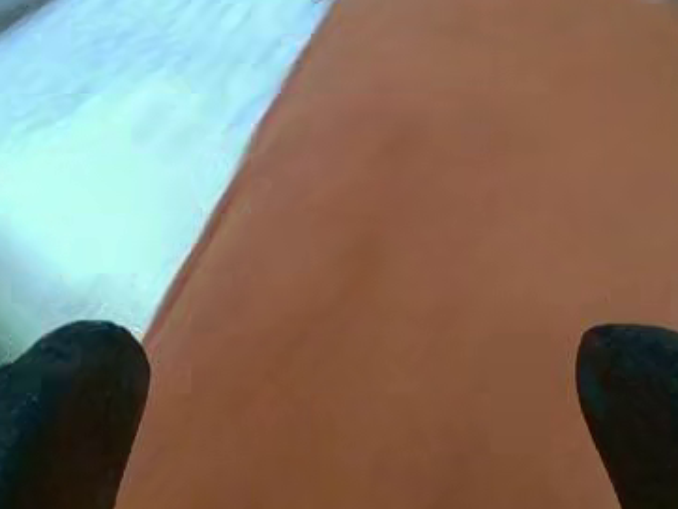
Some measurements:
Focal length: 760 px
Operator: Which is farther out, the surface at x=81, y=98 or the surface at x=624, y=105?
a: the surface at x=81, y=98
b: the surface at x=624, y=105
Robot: a
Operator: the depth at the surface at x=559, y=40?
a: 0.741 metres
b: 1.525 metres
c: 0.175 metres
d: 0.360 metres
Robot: d
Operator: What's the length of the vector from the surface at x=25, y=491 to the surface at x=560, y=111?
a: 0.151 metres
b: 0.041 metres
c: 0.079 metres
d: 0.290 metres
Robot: d
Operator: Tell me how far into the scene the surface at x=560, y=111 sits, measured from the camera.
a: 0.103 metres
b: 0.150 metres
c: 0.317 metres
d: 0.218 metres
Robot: c
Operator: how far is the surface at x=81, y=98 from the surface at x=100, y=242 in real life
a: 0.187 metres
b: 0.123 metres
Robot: b
